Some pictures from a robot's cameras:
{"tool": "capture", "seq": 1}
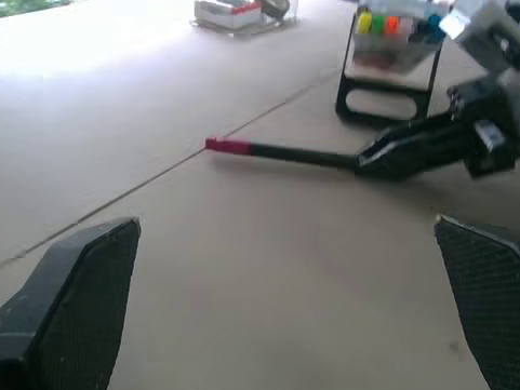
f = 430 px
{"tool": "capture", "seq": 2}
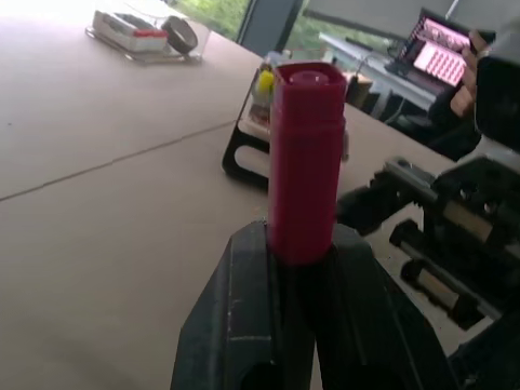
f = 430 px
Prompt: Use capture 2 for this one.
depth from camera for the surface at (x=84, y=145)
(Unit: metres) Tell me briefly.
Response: The surface at (x=84, y=145) sits 0.304 metres from the camera.

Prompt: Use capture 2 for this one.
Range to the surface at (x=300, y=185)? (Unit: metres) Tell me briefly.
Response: Seen from the camera, the surface at (x=300, y=185) lies at a depth of 0.073 metres.

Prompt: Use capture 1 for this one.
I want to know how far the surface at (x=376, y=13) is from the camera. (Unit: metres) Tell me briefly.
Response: The surface at (x=376, y=13) lies at roughly 0.331 metres from the camera.

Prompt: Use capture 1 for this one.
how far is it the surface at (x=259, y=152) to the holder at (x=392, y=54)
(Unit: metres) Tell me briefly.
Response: The estimated distance from the holder at (x=392, y=54) to the surface at (x=259, y=152) is 0.142 metres.

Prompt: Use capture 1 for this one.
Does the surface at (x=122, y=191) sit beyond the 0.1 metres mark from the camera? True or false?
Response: True.

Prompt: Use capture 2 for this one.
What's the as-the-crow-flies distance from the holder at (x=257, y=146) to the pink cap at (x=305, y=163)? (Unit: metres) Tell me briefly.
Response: As the crow flies, the holder at (x=257, y=146) to the pink cap at (x=305, y=163) is 0.271 metres.

